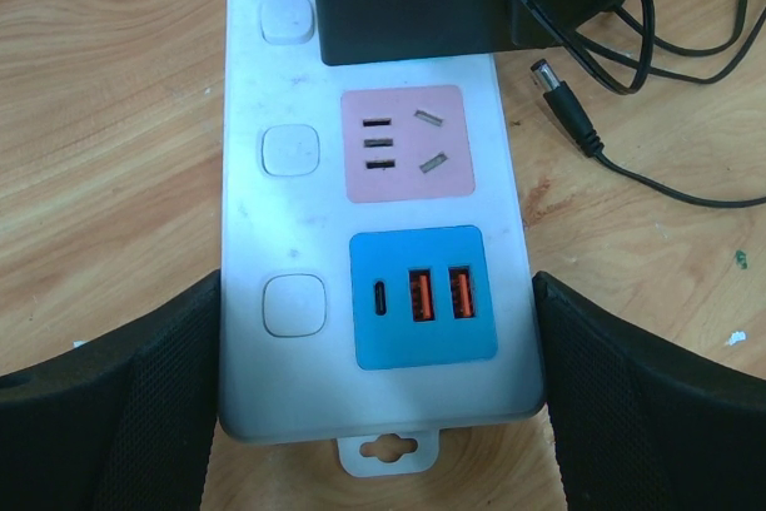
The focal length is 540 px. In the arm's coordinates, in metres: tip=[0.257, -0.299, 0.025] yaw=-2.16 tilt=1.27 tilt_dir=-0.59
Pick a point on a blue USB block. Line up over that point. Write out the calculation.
Blue USB block: pixel (417, 267)
Going straight down, the gripper lands at: (390, 283)
Offset right in the image ≈ 0.006 m
Offset up in the image ≈ -0.001 m
Image right, in the arm's axes = (cos(yaw), sin(yaw)) = (cos(-2.16), sin(-2.16)) = (-0.556, -0.831)
Image up, in the arm's axes = (-sin(yaw), cos(yaw)) = (0.831, -0.556)
Move = offset right * image right + offset up * image up = 0.006 * (-0.556, -0.831) + (-0.001) * (0.831, -0.556) = (-0.004, -0.004) m
New position = tip + move = (0.257, -0.299) + (-0.004, -0.004) = (0.253, -0.303) m
Distance to move = sqrt((-0.004)^2 + (-0.004)^2) = 0.006 m
Lined up before the move (within 0.02 m)? 0.006 < 0.02, so yes
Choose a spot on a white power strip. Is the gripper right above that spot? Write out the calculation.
White power strip: pixel (381, 332)
Going straight down, the gripper lands at: (390, 283)
Offset right in the image ≈ -0.002 m
Offset up in the image ≈ -0.016 m
Image right, in the arm's axes = (cos(yaw), sin(yaw)) = (cos(-2.16), sin(-2.16)) = (-0.556, -0.831)
Image up, in the arm's axes = (-sin(yaw), cos(yaw)) = (0.831, -0.556)
Move = offset right * image right + offset up * image up = -0.002 * (-0.556, -0.831) + (-0.016) * (0.831, -0.556) = (-0.012, 0.011) m
New position = tip + move = (0.257, -0.299) + (-0.012, 0.011) = (0.245, -0.288) m
Distance to move = sqrt((-0.012)^2 + 0.011^2) = 0.016 m
Lined up (within 0.02 m)? 0.016 < 0.02, so yes
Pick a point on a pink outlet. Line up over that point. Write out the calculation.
Pink outlet: pixel (407, 144)
Going straight down, the gripper lands at: (390, 283)
Offset right in the image ≈ 0.003 m
Offset up in the image ≈ 0.033 m
Image right, in the arm's axes = (cos(yaw), sin(yaw)) = (cos(-2.16), sin(-2.16)) = (-0.556, -0.831)
Image up, in the arm's axes = (-sin(yaw), cos(yaw)) = (0.831, -0.556)
Move = offset right * image right + offset up * image up = 0.003 * (-0.556, -0.831) + 0.033 * (0.831, -0.556) = (0.026, -0.021) m
New position = tip + move = (0.257, -0.299) + (0.026, -0.021) = (0.283, -0.320) m
Distance to move = sqrt(0.026^2 + (-0.021)^2) = 0.033 m
Lined up before the move (within 0.02 m)? 0.033 >= 0.02, so no
